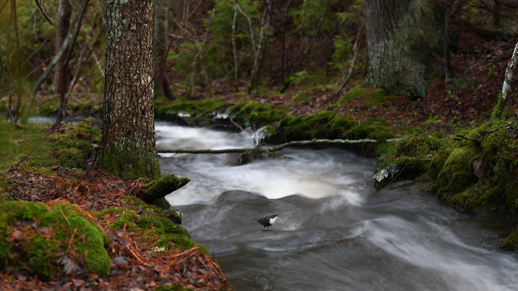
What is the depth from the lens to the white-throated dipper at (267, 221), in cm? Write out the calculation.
Edges: (258, 222), (278, 215)
Physical span parallel to the image plane ~ 31.7 cm
Span in pixels = sqrt((278 - 258)**2 + (222 - 215)**2) = 21 px
Focal length ~ 510 px
Depth = focal length * physical span / span in pixels = 510 * 31.7 / 21 = 769.9 cm
